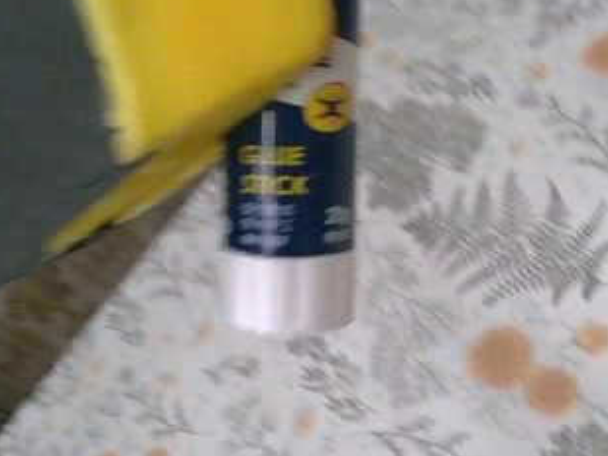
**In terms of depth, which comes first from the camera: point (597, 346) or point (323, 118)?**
Point (323, 118).

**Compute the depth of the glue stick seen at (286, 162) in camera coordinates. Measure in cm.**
13 cm.

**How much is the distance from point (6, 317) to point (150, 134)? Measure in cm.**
69 cm.

